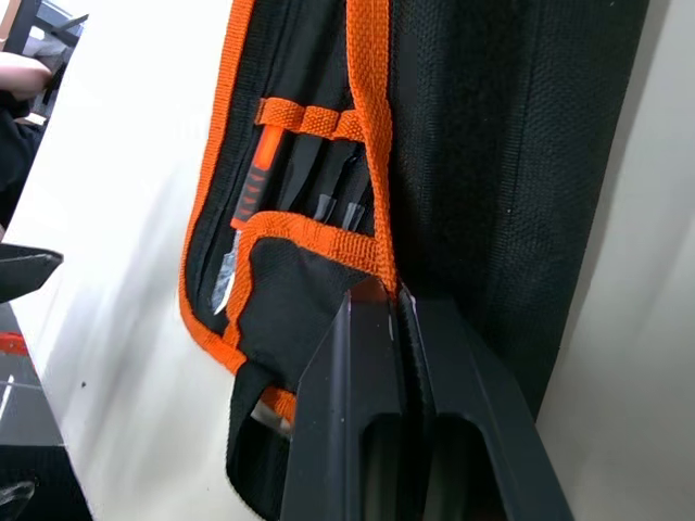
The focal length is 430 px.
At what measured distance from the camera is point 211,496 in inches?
5.69

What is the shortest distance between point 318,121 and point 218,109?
0.049m

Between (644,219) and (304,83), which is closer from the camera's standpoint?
(644,219)

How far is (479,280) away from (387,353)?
3.3 cm

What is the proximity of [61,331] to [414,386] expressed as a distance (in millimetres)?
313

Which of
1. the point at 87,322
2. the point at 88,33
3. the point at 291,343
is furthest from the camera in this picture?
the point at 88,33

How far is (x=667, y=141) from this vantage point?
0.079m

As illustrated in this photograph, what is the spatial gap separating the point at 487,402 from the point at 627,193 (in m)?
0.051

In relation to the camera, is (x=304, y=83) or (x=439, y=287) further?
(x=304, y=83)

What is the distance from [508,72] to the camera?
0.288ft

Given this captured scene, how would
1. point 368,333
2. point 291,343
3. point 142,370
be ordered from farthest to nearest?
1. point 142,370
2. point 291,343
3. point 368,333

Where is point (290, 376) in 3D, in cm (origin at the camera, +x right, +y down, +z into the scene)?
(-1.7, 3.3, 12.5)

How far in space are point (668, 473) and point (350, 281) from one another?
7.1 cm

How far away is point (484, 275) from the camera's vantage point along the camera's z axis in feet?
0.297

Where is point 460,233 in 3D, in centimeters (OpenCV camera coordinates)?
(2.4, -0.6, 9.3)

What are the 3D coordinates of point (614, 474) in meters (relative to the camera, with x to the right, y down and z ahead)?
(0.048, 0.038, 0.077)

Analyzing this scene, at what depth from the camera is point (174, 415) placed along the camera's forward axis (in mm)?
175

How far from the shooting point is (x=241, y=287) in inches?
5.79

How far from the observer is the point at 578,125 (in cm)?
8.4

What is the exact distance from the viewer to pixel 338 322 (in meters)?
0.077

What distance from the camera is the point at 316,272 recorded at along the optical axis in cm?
12.0

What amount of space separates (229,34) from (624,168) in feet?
0.456

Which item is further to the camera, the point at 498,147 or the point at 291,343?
the point at 291,343
